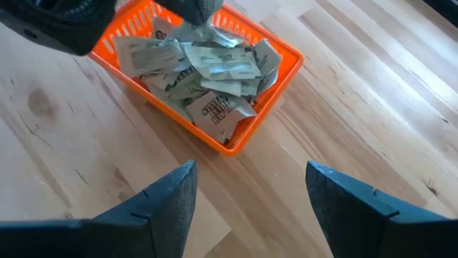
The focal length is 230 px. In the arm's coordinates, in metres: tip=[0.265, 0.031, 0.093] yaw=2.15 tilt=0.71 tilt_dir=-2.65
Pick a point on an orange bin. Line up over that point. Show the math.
Orange bin: pixel (266, 85)
Going straight down, the gripper lands at: (233, 191)
Offset right in the image ~ 0.024 m
Offset up in the image ~ 0.086 m
Image right, in the arm's axes = (cos(yaw), sin(yaw)) = (cos(2.15), sin(2.15)) = (-0.547, 0.837)
Image up, in the arm's axes = (-sin(yaw), cos(yaw)) = (-0.837, -0.547)
Move = offset right * image right + offset up * image up = 0.024 * (-0.547, 0.837) + 0.086 * (-0.837, -0.547) = (-0.085, -0.027) m
New position = tip + move = (0.265, 0.031) + (-0.085, -0.027) = (0.180, 0.004) m
Length of the move = sqrt((-0.085)**2 + (-0.027)**2) = 0.089 m
Lined up already (within 0.02 m)? 0.089 >= 0.02, so no
